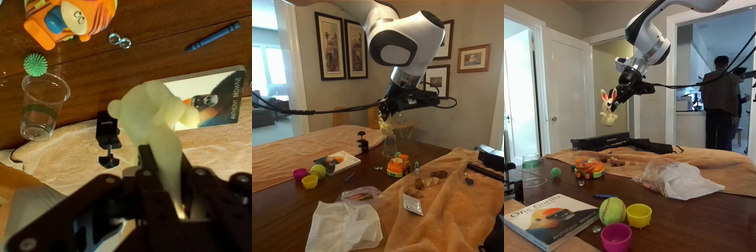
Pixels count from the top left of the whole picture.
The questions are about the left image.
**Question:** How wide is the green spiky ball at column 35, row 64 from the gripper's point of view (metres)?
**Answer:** 0.040 metres

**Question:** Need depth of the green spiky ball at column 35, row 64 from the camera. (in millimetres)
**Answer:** 427 millimetres

